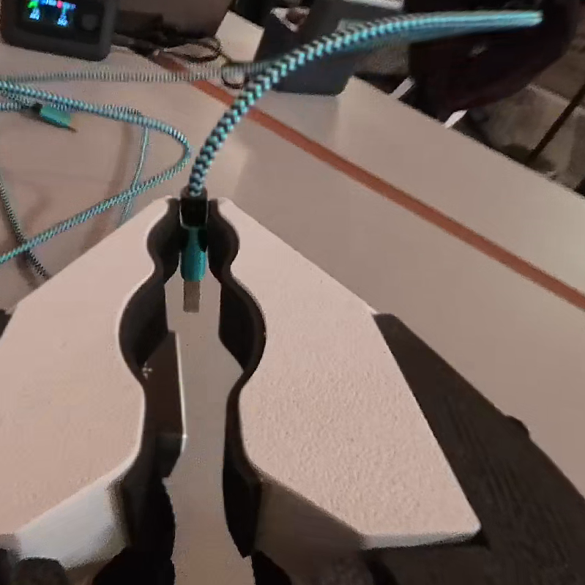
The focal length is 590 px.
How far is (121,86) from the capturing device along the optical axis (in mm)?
380

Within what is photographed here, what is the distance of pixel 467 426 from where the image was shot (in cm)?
8.3

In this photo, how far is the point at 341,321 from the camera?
98 mm

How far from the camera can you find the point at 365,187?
1.331ft

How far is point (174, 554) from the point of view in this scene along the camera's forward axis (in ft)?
0.603

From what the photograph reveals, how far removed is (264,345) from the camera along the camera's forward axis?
91 millimetres

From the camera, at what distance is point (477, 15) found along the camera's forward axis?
159 millimetres

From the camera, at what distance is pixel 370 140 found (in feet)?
1.512
